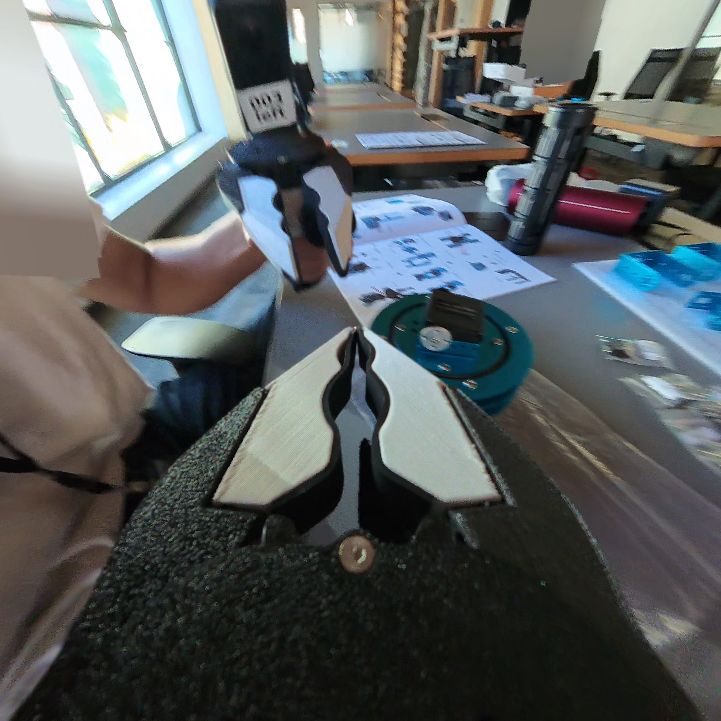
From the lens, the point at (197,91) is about 143 inches away.
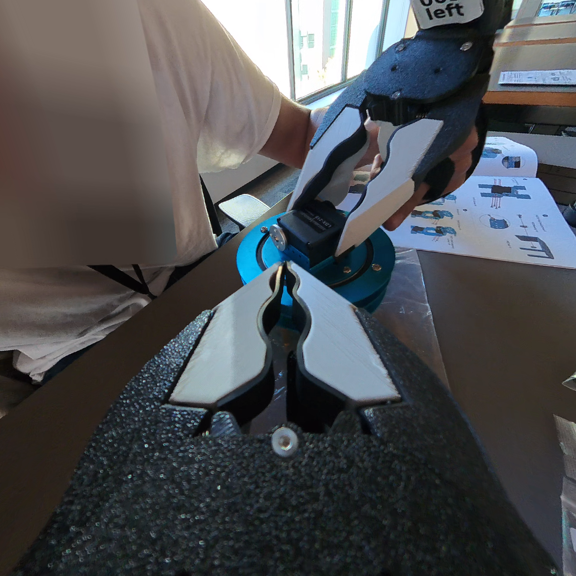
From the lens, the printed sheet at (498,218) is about 12 inches away.
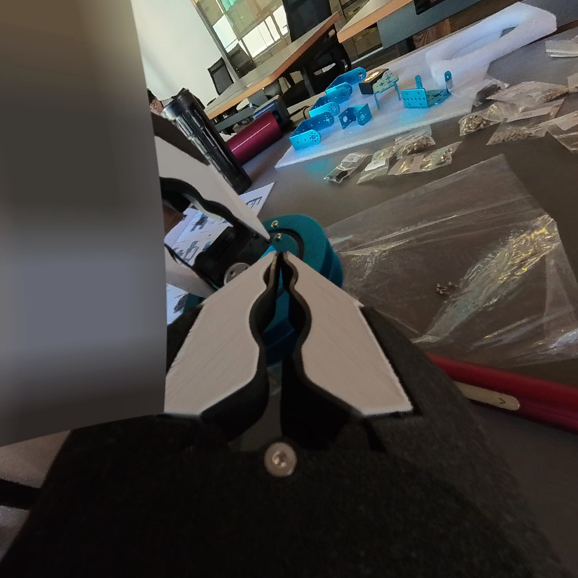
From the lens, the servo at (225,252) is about 7 inches away.
